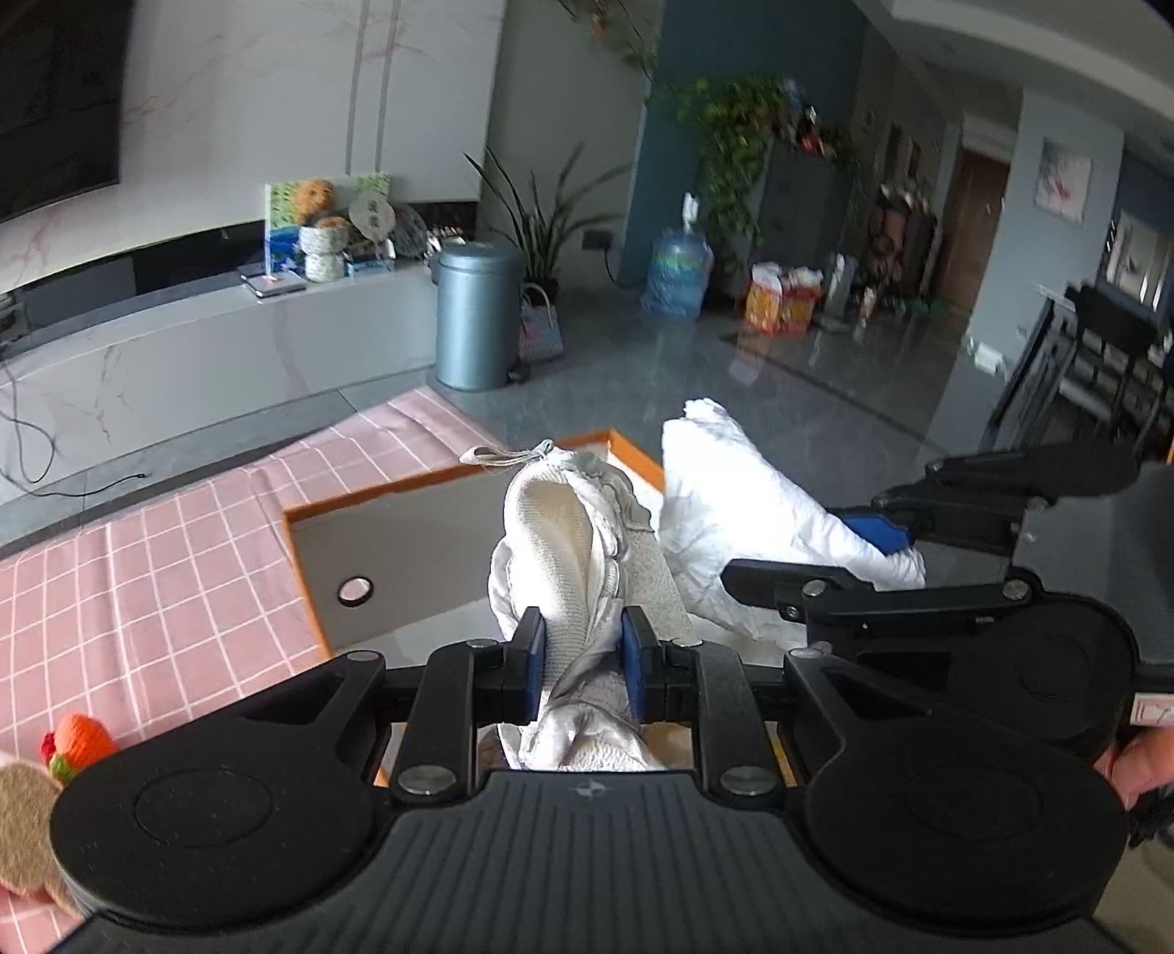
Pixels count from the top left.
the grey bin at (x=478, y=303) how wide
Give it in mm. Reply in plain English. 232 millimetres or so.
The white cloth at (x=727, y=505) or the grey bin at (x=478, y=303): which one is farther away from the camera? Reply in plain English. That would be the grey bin.
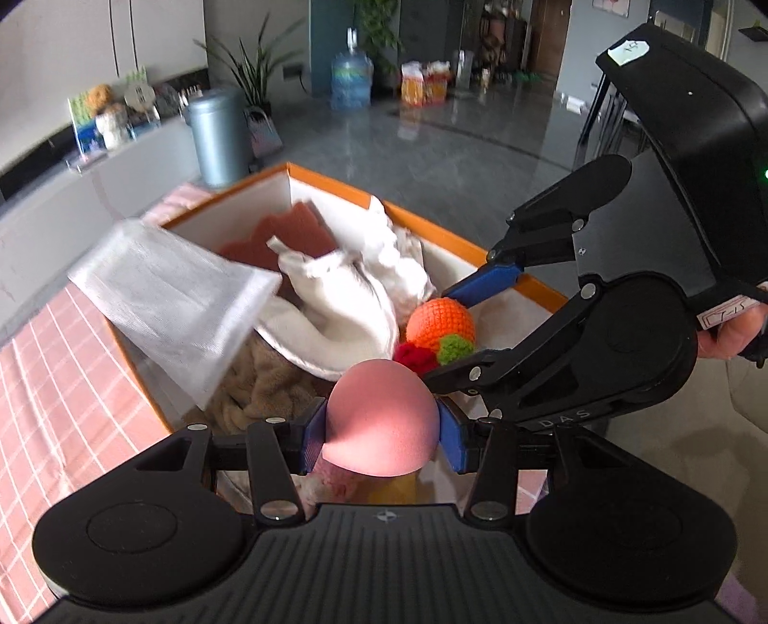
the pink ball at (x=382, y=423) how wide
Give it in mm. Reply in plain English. 41 millimetres or so.
